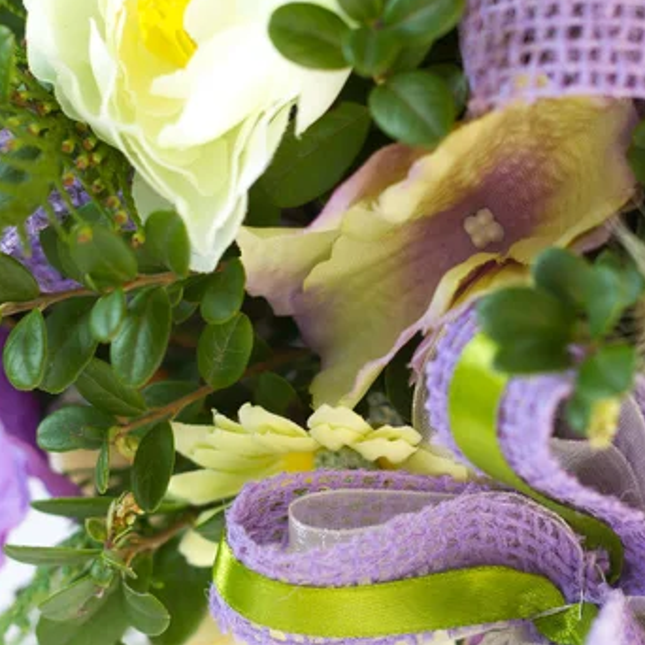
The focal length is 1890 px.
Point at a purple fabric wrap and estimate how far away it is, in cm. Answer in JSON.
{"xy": [393, 549], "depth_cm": 35.2}
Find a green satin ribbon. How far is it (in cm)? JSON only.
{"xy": [402, 602], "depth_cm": 35.6}
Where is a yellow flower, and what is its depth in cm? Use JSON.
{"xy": [287, 449], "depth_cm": 37.6}
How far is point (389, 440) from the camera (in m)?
0.367
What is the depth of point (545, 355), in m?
0.296
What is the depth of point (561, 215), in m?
0.353
